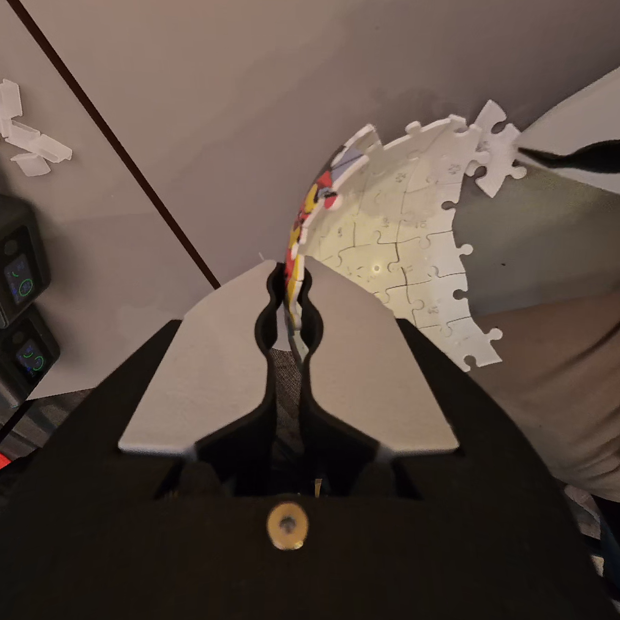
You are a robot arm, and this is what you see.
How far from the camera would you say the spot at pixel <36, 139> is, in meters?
0.169 m
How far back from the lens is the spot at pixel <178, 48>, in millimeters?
133 mm
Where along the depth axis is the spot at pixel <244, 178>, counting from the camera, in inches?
6.7 in
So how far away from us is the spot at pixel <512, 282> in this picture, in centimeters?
20.3 cm
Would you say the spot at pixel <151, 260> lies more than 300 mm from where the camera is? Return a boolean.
false
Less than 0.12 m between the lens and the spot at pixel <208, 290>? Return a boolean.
false
